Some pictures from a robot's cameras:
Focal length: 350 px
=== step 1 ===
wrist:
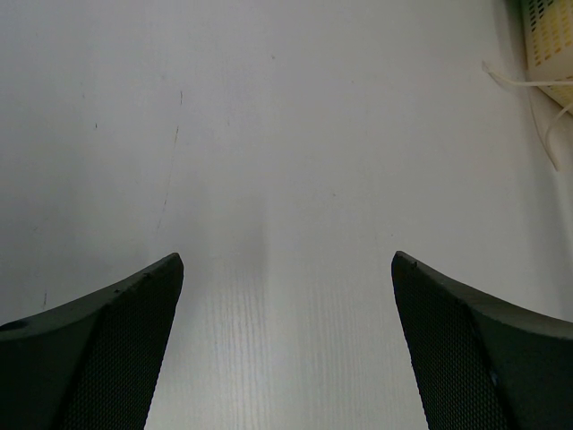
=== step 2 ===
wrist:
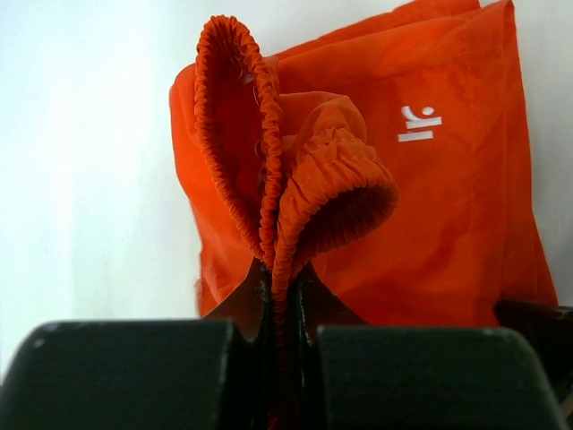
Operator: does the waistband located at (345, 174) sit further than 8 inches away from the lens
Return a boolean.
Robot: false
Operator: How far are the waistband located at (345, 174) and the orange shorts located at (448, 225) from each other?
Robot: Approximately 7.9 inches.
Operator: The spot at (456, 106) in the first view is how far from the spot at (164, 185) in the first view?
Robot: It comes to 13.6 inches.
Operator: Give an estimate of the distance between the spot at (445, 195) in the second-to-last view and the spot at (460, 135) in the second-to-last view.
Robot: My estimate is 3.4 inches.
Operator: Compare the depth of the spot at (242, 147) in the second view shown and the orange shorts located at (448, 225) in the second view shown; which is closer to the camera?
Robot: The spot at (242, 147) in the second view shown, I think.
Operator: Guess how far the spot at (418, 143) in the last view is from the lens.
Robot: Depth: 10.5 inches.
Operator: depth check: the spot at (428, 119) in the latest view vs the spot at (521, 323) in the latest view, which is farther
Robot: I'd go with the spot at (428, 119) in the latest view.
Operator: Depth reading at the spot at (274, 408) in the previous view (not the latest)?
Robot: 8.6 inches, roughly.
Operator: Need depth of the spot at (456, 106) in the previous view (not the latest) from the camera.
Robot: The camera is 15.7 inches from the spot at (456, 106) in the previous view (not the latest).
